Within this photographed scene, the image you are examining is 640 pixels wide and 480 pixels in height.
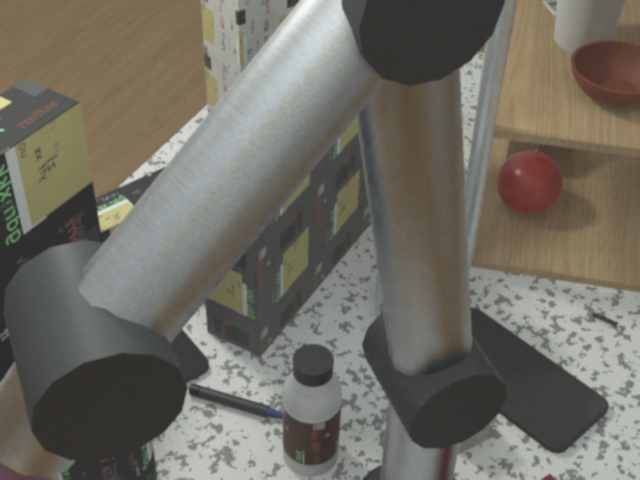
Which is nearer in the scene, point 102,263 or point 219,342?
point 102,263

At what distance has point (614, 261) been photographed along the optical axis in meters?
0.97

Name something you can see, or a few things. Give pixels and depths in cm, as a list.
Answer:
- bottle (311, 412): 74.0 cm
- bowl (608, 72): 92.3 cm

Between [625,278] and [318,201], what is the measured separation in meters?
0.31

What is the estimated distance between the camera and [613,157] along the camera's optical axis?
1093 mm

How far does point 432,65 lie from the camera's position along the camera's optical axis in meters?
0.43

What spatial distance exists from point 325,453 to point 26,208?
293 millimetres

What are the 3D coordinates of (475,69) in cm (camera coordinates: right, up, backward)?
(18.9, 20.7, -123.1)

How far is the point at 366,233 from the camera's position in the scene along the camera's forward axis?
3.298 feet

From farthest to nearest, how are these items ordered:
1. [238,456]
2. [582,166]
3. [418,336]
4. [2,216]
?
[582,166] → [238,456] → [2,216] → [418,336]

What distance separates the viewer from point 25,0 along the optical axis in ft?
8.59

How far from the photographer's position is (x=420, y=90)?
0.45m

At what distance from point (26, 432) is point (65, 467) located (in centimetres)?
3.7

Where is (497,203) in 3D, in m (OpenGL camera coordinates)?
(0.180, 0.037, -1.032)

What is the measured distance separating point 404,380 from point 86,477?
0.824ft

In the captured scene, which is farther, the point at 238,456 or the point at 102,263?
the point at 238,456

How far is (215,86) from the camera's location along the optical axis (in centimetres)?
100.9

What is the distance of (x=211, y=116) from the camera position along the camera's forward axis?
1.405 feet
